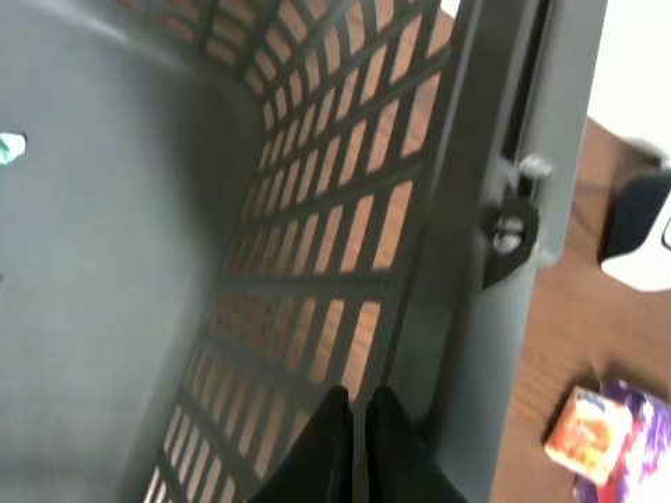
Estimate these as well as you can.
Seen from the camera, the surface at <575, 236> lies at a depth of 485mm.
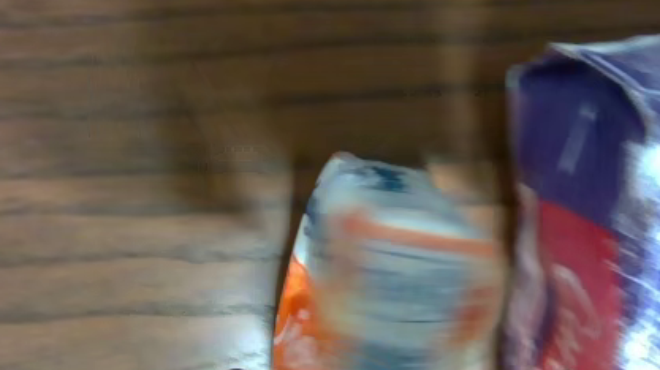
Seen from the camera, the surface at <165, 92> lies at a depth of 120mm.
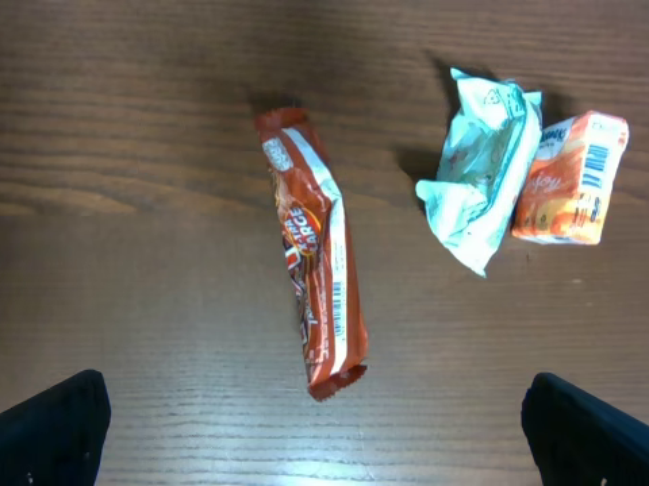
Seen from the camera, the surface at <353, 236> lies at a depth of 286mm.
